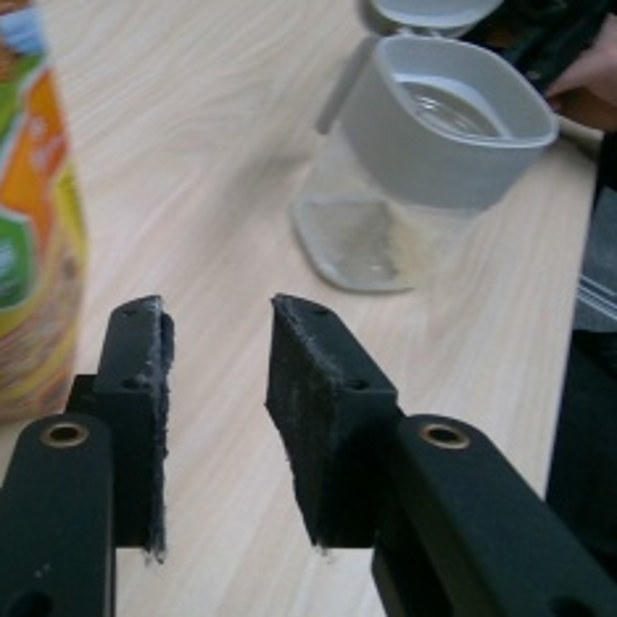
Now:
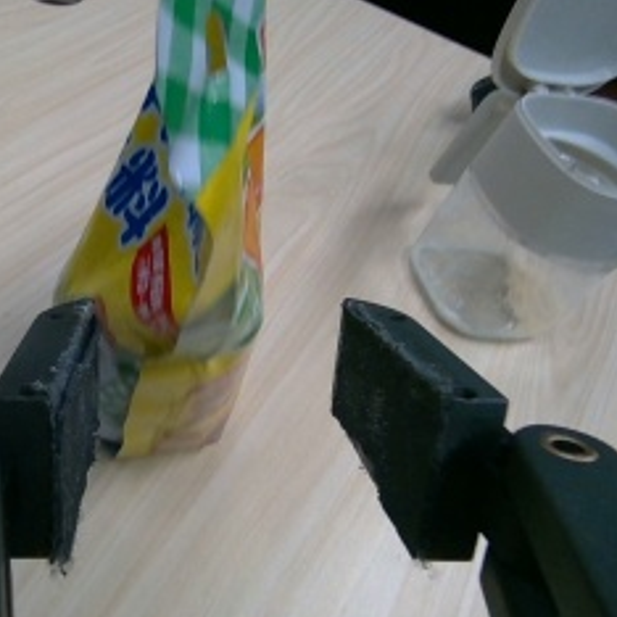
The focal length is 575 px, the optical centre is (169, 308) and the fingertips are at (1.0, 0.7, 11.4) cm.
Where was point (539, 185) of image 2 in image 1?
[396, 134]
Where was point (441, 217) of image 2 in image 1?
[320, 169]
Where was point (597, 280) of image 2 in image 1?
[465, 228]
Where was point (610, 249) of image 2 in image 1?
[470, 196]
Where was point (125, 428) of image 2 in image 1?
out of view
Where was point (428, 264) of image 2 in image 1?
[310, 218]
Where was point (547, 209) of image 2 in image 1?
[404, 158]
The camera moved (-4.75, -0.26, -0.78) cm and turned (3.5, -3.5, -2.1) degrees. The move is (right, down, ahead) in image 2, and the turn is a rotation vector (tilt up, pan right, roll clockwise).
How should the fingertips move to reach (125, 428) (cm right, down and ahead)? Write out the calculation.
Match in image 1: out of view, so can't triangulate
Estimated depth ≈ 18.5 cm
Right of the camera = (x - centre x) * depth / focal length = (125 - 169) * 18.5 / 575 = -1.4 cm
Down from the camera = (y - centre y) * depth / focal length = (428 - 308) * 18.5 / 575 = 3.9 cm
Offset = (right, down, depth) - fingertips = (-1.4, 3.9, 18.5) - (1.0, 0.7, 11.4) = (-2.4, 3.2, 7.1) cm
Is that point where the fingertips would close? no
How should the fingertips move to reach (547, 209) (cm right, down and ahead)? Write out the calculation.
Match in image 1: (404, 158)
Lens distortion: small
Without the rotation = (404, 158) rotated by (-3.5, 3.5, 2.1) degrees = (447, 201)
Disparity in x = 447 - 547 = -100 px
Pixels from centre = 447 - 169 = 278 px
Depth = (focal length * move right - pixels from centre * move ahead) / disparity = (575 * (-4.75) - 278 * (-0.78)) / (-100) = (-2731.25 - (-216.84)) / (-100) = -2514.41 / (-100) = 25.1 cm
Right of the camera ≈ 16.7 cm
Down from the camera ≈ -4.4 cm
Offset = (right, down, depth) - fingertips = (16.7, -4.4, 25.1) - (1.0, 0.7, 11.4) = (15.7, -5.1, 13.7) cm
Is that point where the fingertips would close? no
